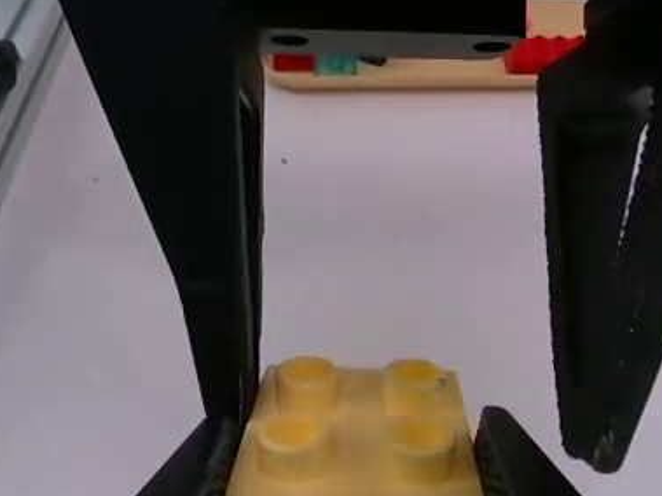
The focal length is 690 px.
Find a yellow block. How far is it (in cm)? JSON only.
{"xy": [353, 493], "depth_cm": 8.0}
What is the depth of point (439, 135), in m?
0.485
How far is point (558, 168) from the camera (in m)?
0.129
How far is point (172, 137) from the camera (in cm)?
8.4
